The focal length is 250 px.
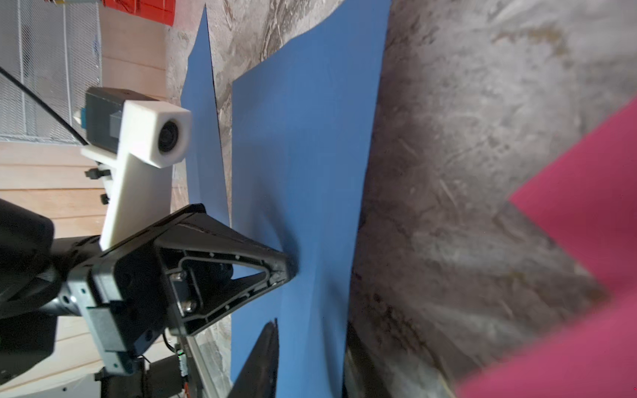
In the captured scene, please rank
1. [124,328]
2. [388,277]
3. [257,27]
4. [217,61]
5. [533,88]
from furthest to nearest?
[217,61]
[257,27]
[124,328]
[388,277]
[533,88]

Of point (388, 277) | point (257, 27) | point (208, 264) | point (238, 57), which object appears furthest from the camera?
point (238, 57)

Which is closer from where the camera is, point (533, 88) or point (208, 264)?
point (533, 88)

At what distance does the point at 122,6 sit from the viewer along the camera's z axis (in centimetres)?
44.1

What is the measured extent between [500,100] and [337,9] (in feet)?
0.28

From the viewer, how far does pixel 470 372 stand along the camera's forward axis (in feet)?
0.27

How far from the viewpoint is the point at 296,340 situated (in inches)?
6.26

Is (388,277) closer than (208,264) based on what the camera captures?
Yes

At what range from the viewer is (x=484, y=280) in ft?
0.25

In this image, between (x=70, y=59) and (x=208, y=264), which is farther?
(x=70, y=59)

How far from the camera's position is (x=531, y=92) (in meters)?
0.07

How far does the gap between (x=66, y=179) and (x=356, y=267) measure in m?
0.77

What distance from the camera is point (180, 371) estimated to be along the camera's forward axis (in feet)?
1.46

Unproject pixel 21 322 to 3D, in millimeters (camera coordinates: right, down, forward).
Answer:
(-209, 81, 169)

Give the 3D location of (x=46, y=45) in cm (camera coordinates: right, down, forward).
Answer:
(-57.3, -30.0, 50.0)

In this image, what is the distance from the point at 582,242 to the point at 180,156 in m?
0.18

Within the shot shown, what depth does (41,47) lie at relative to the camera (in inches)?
19.56

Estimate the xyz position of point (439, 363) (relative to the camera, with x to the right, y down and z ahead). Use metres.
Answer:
(0.042, 0.054, 0.090)

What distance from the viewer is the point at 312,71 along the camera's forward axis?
0.430 ft

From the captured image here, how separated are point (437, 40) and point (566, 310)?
80 mm

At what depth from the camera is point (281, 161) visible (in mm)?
163

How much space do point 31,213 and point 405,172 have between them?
0.730 ft

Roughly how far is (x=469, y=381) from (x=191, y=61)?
1.495 ft
